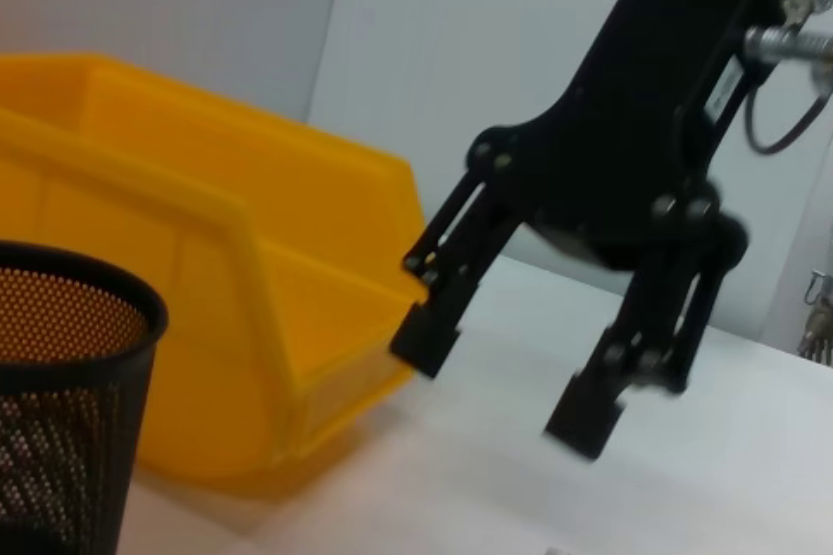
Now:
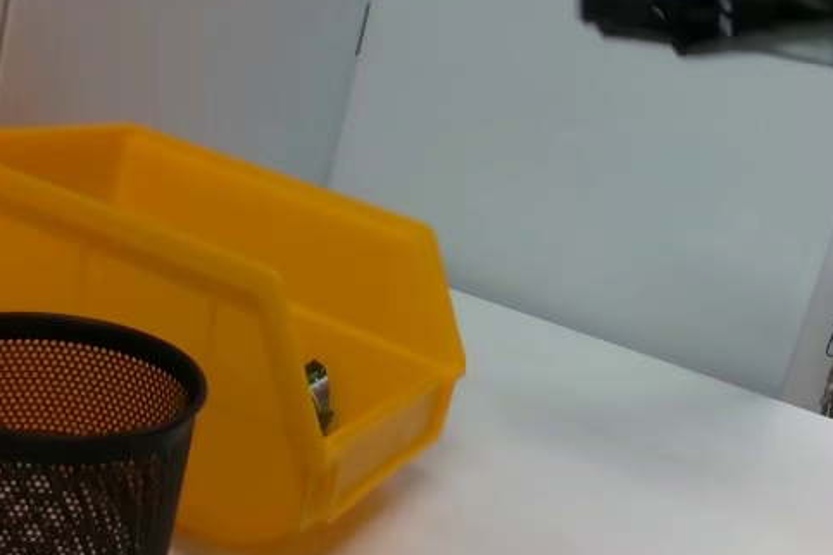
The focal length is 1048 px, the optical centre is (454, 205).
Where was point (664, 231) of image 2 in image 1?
hidden
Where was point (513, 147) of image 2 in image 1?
[494, 86]
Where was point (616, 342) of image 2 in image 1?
[596, 284]
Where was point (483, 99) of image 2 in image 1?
[464, 36]
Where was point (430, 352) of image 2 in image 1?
[406, 289]
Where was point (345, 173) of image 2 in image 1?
[323, 112]
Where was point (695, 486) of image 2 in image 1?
[674, 426]
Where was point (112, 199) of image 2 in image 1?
[78, 131]
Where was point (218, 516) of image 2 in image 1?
[186, 452]
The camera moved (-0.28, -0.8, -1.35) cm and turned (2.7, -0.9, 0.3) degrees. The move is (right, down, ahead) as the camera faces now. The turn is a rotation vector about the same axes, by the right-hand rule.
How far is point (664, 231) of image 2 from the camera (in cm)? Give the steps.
Same point in image 1: hidden, so can't triangulate
Estimated depth ≈ 80.2 cm
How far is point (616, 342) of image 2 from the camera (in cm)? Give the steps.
Same point in image 1: (596, 284)
Lens distortion: small
Without the rotation = (596, 284) rotated by (-2.7, 0.9, -0.3) degrees = (614, 333)
Disparity in y = 333 - 342 = -9 px, too small to triangulate
Estimated depth ≈ 82.3 cm
